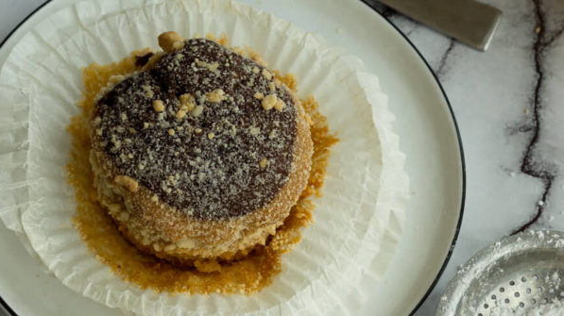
Operator: What would you say the width of the cupcake is in centimetres? Round it. Tell me briefly.
Robot: The cupcake is approximately 7 centimetres in width.
